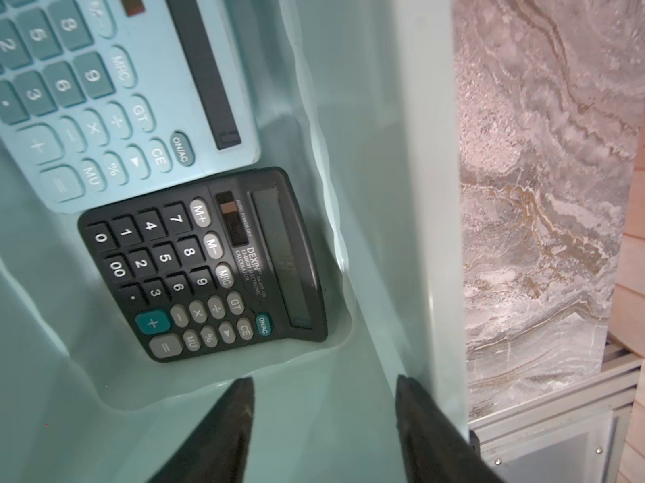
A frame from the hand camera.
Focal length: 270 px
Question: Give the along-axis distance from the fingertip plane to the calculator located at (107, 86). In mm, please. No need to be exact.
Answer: 93

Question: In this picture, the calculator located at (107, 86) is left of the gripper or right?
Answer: left

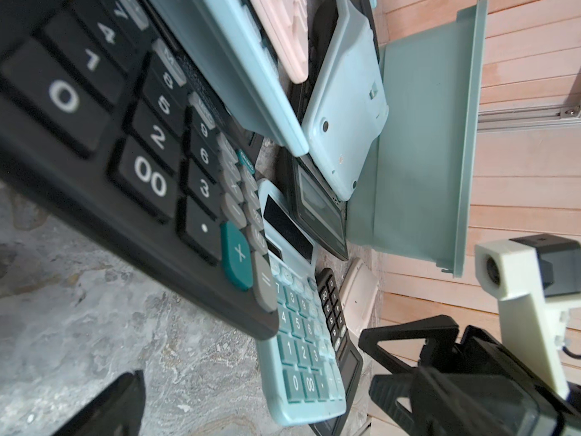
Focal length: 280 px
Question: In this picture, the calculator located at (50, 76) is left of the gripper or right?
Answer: left

